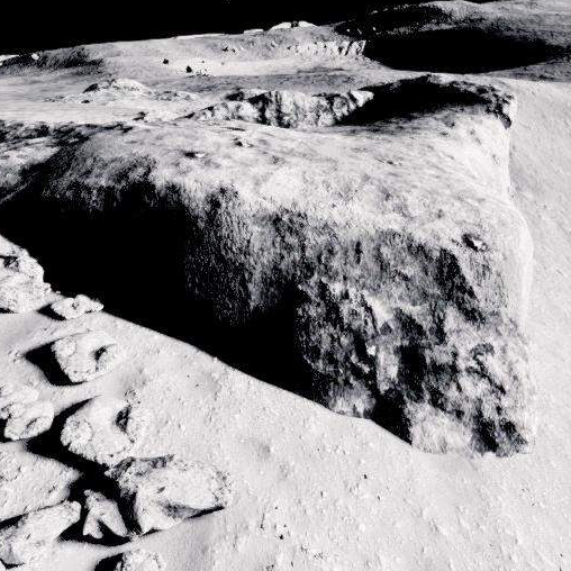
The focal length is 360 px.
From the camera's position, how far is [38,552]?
3389 mm

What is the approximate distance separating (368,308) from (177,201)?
12.8 feet

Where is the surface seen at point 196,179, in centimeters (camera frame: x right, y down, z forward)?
(-165, -197, 668)

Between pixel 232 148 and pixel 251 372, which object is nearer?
pixel 251 372

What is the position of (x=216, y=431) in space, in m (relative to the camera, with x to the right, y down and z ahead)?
(-0.95, 2.01, 5.02)

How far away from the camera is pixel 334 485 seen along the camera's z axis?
476 cm

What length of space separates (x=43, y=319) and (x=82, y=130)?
5892 millimetres

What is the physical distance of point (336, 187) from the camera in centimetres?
726

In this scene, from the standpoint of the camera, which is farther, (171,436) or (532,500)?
(532,500)

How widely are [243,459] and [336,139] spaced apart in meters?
11.2

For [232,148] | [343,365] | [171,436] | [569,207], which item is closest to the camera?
[171,436]

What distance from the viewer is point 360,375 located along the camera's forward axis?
19.6ft

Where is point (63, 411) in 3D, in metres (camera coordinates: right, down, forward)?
(-2.86, 1.63, 4.73)

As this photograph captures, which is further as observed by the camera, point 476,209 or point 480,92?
point 480,92

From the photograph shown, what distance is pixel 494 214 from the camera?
7425 millimetres

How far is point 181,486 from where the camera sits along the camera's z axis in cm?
396

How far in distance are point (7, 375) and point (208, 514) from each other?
3.32 m

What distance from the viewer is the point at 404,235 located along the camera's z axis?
6598 mm

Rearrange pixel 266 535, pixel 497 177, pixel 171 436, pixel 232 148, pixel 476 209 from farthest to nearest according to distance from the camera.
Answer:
pixel 497 177 → pixel 232 148 → pixel 476 209 → pixel 171 436 → pixel 266 535

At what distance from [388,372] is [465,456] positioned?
176cm

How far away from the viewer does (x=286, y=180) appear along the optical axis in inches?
280

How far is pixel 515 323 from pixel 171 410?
6232 millimetres

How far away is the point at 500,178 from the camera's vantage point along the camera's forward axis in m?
14.4
